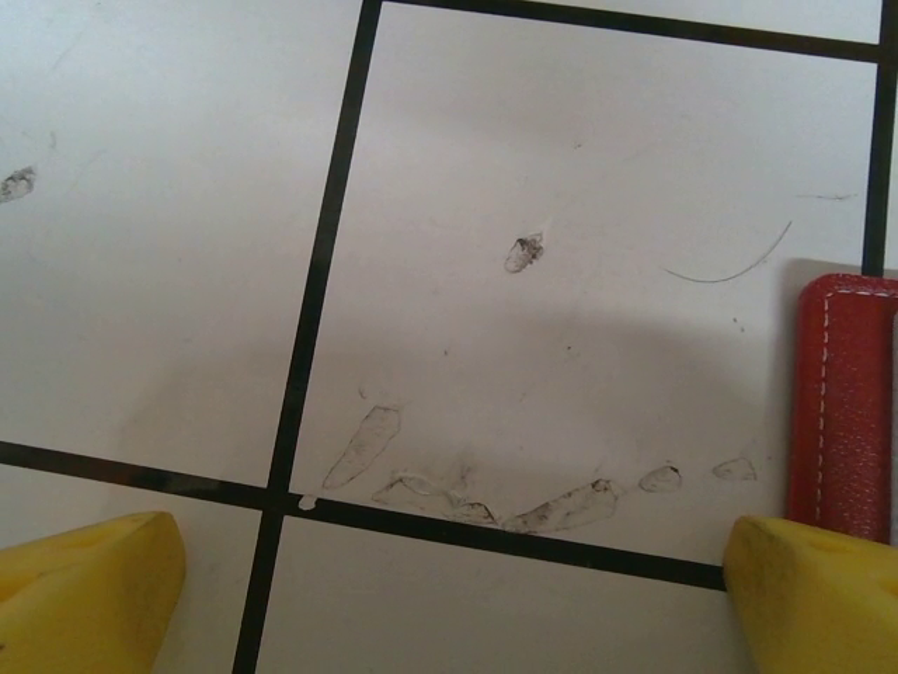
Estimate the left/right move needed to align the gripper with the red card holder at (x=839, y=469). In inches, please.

2.6 inches to the right

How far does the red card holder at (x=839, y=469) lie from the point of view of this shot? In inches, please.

approx. 3.7 inches

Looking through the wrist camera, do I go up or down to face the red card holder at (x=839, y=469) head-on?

up

